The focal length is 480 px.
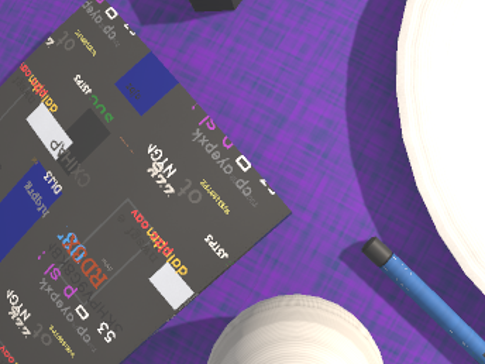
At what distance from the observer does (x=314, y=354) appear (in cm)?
13.8

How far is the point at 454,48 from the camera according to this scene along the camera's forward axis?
19.1 centimetres

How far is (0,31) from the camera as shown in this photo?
0.758 ft

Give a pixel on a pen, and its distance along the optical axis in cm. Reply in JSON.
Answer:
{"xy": [442, 315], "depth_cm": 18.3}

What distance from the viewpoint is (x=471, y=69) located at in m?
0.191

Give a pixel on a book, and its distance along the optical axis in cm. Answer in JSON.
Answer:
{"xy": [65, 232], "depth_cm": 19.1}

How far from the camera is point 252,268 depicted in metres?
0.203

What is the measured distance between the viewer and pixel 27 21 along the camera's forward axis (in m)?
0.229

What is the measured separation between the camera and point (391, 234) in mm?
197
